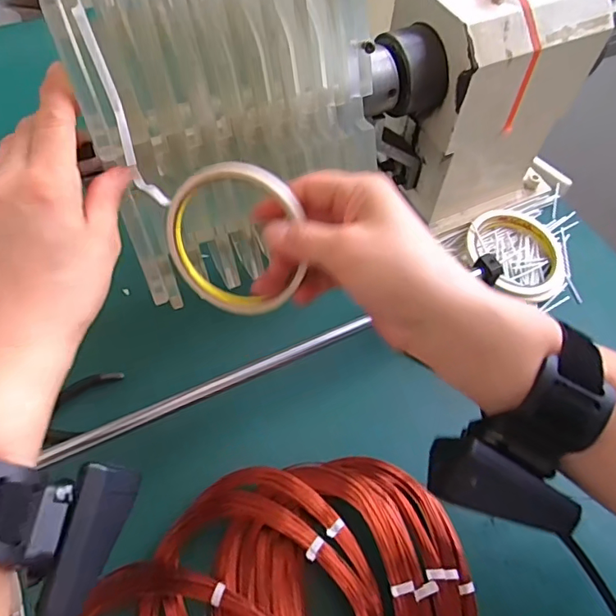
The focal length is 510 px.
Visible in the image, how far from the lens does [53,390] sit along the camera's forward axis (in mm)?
239

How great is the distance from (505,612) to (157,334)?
0.353 metres

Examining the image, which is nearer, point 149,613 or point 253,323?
point 149,613

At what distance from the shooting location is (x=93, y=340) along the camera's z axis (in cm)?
46.4

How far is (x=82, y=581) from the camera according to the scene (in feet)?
0.795

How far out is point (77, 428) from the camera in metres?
0.446

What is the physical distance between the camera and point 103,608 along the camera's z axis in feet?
1.089

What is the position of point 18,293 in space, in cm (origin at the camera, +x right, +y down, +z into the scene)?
(-13.3, -0.7, 23.3)

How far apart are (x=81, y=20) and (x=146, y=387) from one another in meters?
0.329

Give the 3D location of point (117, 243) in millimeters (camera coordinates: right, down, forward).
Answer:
(-100, -35, 265)

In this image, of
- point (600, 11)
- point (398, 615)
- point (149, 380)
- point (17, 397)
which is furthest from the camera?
point (149, 380)

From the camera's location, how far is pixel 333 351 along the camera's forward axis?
412mm

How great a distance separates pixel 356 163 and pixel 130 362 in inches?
11.11

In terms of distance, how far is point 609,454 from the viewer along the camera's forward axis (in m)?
0.238

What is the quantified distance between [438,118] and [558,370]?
0.234 metres

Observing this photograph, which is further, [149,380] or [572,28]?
[149,380]

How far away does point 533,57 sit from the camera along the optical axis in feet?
1.134

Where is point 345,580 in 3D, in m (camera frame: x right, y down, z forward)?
(0.023, 0.165, 0.323)

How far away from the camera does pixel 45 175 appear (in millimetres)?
228

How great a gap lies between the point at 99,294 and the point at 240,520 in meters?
0.188

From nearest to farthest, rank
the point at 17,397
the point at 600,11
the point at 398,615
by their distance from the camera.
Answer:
the point at 17,397
the point at 398,615
the point at 600,11

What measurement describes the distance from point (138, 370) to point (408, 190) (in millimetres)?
306

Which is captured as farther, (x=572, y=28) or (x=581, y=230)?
(x=581, y=230)
